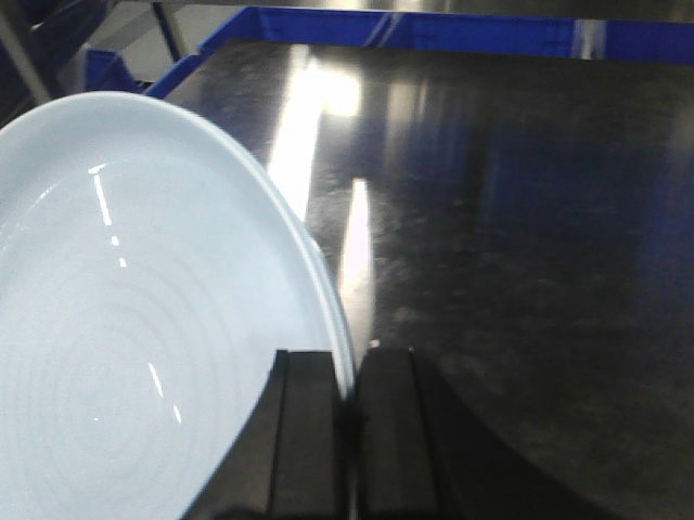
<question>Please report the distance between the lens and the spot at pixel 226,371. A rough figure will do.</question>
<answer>That's 16 centimeters.</answer>
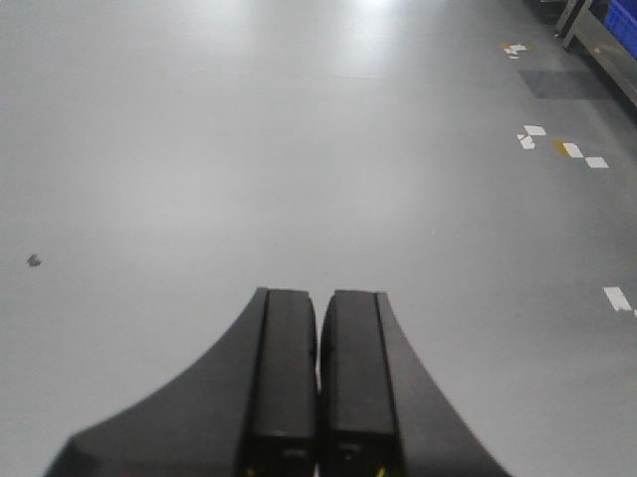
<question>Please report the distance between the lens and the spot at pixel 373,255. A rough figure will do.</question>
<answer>That's 129 centimeters.</answer>
